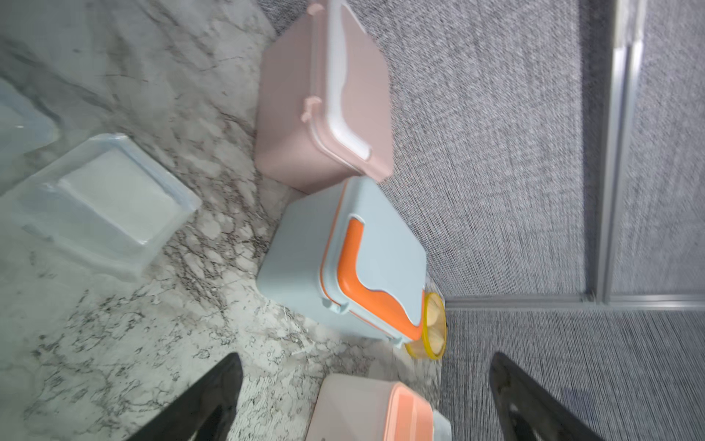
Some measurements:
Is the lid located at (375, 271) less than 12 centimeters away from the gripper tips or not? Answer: no
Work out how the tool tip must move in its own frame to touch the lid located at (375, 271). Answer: right 1.9 centimeters, down 8.9 centimeters, forward 17.3 centimeters
